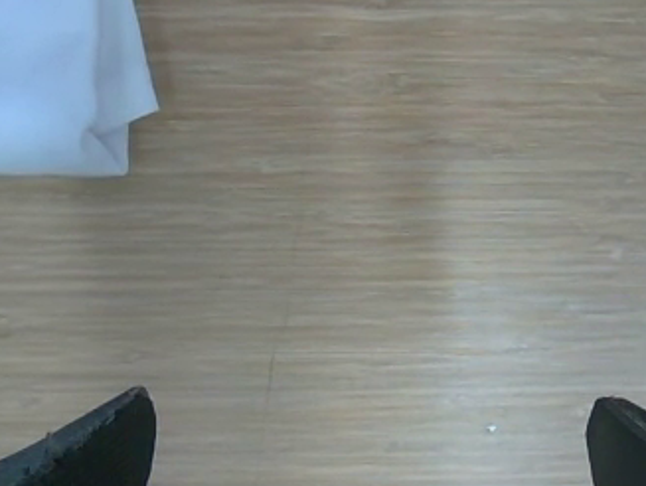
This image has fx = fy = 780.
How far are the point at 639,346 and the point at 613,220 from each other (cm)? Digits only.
5.9
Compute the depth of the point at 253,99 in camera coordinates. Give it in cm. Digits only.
34.7
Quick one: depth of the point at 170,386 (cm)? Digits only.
35.7
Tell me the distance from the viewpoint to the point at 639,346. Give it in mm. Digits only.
339
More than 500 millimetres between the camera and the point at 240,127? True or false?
false
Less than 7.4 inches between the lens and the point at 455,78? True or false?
false
